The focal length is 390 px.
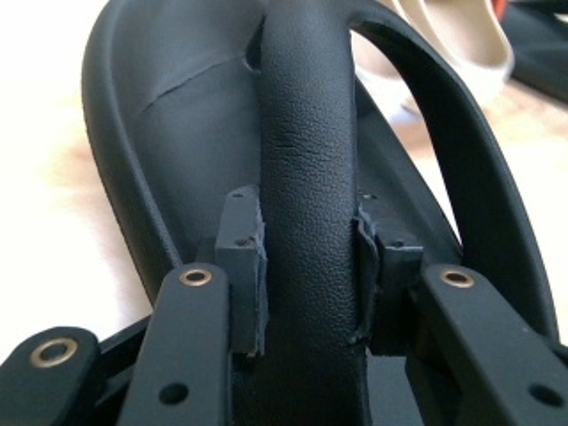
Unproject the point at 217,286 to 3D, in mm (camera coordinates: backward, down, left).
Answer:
(-70, 14, 12)

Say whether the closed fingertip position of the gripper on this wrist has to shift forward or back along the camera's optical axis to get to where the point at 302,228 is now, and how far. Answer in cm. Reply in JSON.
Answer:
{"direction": "back", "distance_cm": 1.9}

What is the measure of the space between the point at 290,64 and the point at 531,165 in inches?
12.88

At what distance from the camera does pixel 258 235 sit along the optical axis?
8.5cm

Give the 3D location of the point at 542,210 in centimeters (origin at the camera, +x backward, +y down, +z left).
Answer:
(-32.5, -0.2, -21.1)

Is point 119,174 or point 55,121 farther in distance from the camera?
point 55,121

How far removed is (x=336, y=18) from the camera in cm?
10.6

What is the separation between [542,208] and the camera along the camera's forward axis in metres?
0.326

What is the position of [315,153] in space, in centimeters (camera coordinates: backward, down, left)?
(-9.5, -1.5, -0.7)

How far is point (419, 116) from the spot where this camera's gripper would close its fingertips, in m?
0.245

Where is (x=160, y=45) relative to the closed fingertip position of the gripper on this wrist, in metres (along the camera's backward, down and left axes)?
(-0.048, -0.073, 0.056)

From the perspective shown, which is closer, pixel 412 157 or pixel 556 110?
pixel 412 157

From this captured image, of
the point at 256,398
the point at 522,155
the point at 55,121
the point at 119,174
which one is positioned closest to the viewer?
the point at 256,398

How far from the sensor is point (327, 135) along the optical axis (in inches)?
3.78

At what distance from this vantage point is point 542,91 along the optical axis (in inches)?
15.78

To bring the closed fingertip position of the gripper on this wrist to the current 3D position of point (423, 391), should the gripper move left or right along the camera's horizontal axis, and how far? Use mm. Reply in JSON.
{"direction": "right", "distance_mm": 23}

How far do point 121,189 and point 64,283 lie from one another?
102mm

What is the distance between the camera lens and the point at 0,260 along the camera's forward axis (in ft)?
0.571

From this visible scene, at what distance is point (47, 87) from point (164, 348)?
0.740ft

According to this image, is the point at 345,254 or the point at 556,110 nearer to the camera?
the point at 345,254

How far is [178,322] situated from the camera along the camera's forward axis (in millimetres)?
61

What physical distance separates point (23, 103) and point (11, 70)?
26 millimetres

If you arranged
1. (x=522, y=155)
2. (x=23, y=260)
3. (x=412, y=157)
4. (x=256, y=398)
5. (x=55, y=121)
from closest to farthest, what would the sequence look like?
(x=256, y=398), (x=23, y=260), (x=55, y=121), (x=412, y=157), (x=522, y=155)

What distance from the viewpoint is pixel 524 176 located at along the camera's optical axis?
33.7 centimetres

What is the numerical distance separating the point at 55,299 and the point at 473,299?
0.585 ft

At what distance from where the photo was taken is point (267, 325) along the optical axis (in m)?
0.091
